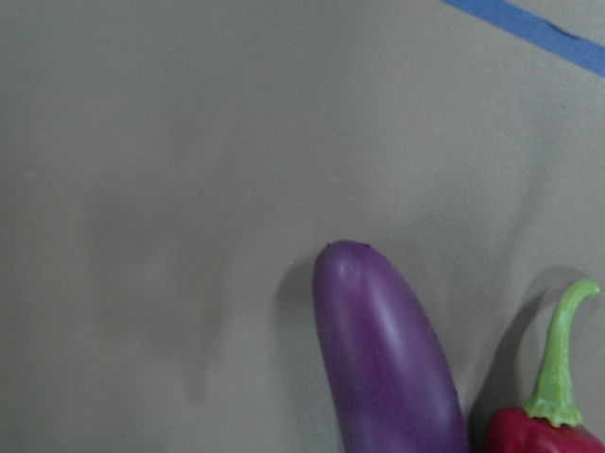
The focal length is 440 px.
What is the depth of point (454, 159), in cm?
16.7
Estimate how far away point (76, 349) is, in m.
0.183
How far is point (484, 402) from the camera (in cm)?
16.8
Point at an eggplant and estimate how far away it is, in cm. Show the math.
Pixel: (389, 377)
Edge pixels: (324, 365), (437, 338)
Apparent size = √((437 - 324)² + (365 - 338)²) = 116 px
True size ≈ 3.7 cm
Depth = focal length · true size / apparent size = 440 · 3.7 / 116 = 14.0 cm
